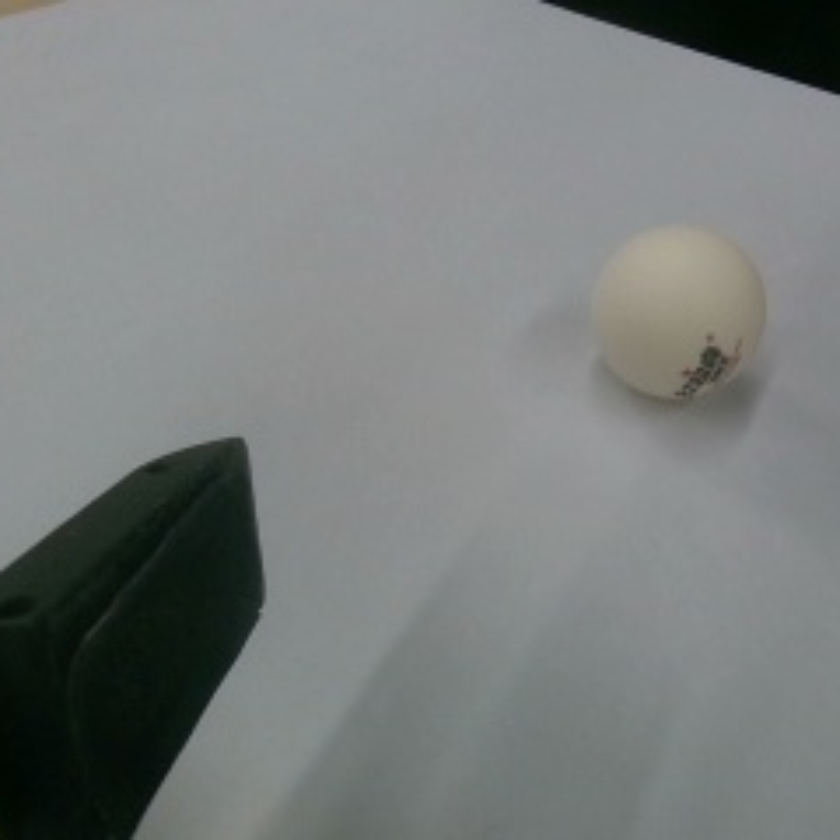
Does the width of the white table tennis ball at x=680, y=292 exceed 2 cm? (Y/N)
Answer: Y
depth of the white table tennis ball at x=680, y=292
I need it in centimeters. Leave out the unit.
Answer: 15.8
